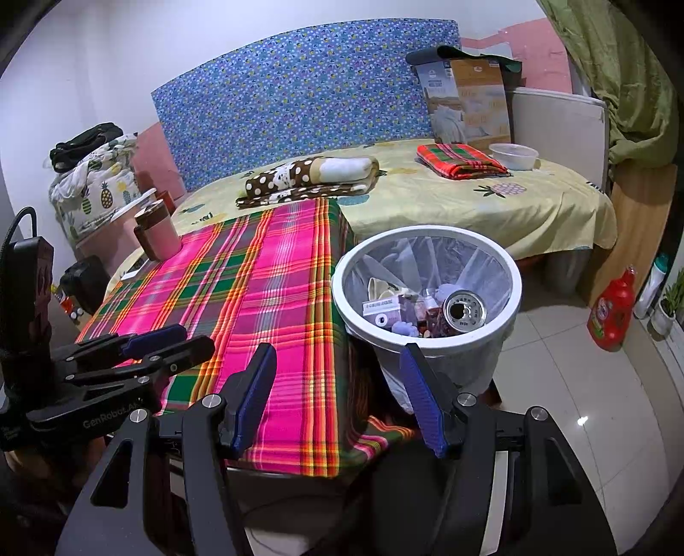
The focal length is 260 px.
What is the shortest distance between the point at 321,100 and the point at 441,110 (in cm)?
65.4

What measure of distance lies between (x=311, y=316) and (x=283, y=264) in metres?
0.14

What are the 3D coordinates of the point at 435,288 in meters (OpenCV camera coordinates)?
(0.177, 0.009, 0.437)

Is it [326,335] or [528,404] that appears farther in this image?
[528,404]

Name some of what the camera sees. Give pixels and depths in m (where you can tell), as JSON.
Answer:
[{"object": "red detergent bottle", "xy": [611, 314]}, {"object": "red drink can", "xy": [464, 310], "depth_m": 0.241}, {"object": "small white box", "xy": [381, 307], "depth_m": 0.310}, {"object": "white-rimmed trash bin", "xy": [428, 233], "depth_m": 0.394}]

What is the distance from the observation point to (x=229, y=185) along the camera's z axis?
4.200 ft

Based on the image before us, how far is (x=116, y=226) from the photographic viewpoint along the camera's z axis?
94.5cm

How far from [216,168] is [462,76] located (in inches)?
57.83

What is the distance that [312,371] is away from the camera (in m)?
0.23

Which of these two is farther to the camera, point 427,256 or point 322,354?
point 427,256

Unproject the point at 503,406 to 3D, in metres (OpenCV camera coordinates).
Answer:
(0.477, 0.343, 0.571)

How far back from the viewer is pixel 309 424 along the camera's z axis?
7.63 inches

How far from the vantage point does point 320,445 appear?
177 millimetres

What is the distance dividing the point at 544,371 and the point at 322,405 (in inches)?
31.35

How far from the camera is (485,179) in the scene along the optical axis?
0.73m

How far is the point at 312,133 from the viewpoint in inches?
52.46

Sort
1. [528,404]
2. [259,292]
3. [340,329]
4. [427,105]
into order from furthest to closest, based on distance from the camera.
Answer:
1. [427,105]
2. [528,404]
3. [259,292]
4. [340,329]

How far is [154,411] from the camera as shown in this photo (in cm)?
9.7
